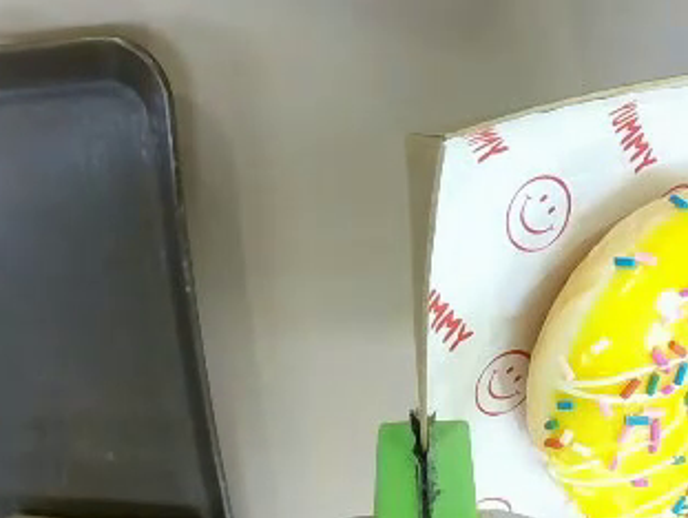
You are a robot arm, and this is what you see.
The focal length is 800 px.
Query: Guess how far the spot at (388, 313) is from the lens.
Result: I'd say 372 millimetres.
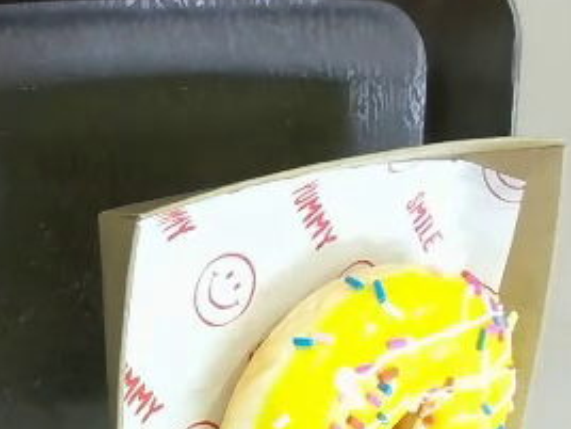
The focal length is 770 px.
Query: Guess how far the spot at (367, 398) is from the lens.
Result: I'd say 176 millimetres.
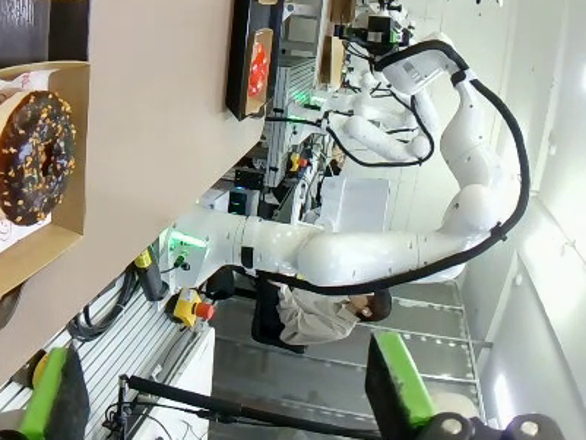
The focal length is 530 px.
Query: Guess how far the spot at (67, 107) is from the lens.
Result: I'd say 345 millimetres.
